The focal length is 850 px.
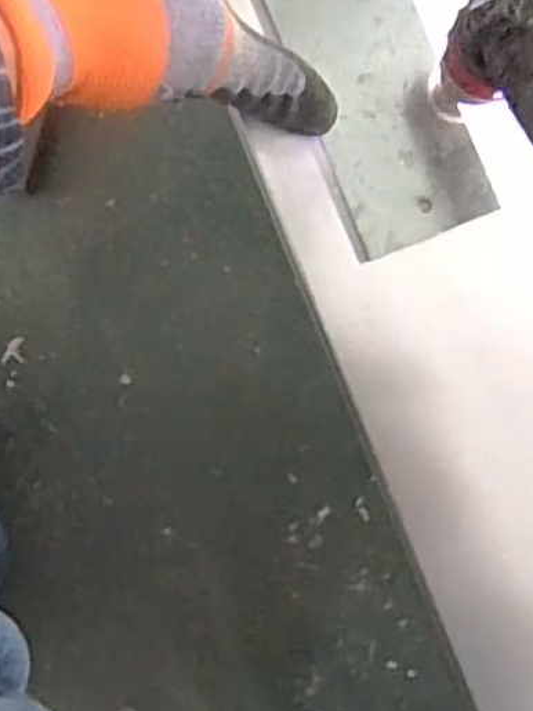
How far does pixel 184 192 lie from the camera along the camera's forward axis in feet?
1.88

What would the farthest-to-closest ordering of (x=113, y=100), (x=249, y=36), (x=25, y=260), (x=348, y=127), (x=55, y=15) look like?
(x=25, y=260)
(x=348, y=127)
(x=249, y=36)
(x=113, y=100)
(x=55, y=15)

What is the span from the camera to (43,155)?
564mm

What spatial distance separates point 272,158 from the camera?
343 millimetres

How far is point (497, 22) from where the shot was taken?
0.27 meters

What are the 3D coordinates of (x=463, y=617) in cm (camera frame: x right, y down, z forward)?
(7.7, 10.2, 35.2)

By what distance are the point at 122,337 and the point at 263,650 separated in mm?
231

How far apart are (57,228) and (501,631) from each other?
37.9cm

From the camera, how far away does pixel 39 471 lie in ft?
1.92

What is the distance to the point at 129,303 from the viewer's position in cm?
58.1

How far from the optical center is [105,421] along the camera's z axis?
584 mm

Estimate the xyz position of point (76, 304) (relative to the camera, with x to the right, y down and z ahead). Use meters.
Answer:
(-0.131, -0.036, 0.580)

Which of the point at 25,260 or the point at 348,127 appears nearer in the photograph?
the point at 348,127

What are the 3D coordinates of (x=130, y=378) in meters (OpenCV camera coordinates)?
(-0.093, 0.015, 0.584)

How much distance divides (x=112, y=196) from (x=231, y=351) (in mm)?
135

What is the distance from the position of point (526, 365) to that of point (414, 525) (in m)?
0.08

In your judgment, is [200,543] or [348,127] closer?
[348,127]

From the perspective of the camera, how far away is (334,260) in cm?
34.6

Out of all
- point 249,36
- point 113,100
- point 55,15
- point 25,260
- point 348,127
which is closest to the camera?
point 55,15

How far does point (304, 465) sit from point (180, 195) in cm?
20.4

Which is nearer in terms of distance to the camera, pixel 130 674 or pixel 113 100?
pixel 113 100

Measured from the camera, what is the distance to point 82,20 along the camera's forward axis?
0.851 feet

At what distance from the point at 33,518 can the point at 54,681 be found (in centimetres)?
10.8
